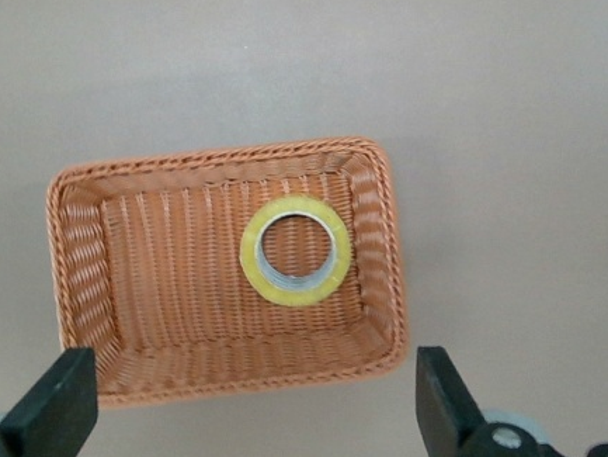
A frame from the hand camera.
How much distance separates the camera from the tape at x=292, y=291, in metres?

From the viewpoint of this photo, the tape at x=292, y=291 is 0.558 metres away.

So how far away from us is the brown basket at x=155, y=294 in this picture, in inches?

The distance from the camera to the brown basket at x=155, y=294 is 23.5 inches.

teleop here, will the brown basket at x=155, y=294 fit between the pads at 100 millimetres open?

no

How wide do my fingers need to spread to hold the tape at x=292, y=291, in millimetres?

The real-world width of the tape at x=292, y=291 is close to 113 millimetres.

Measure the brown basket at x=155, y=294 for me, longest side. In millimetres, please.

The estimated length of the brown basket at x=155, y=294 is 340 millimetres.

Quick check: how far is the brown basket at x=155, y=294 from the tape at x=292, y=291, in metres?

The brown basket at x=155, y=294 and the tape at x=292, y=291 sit about 0.156 metres from each other.

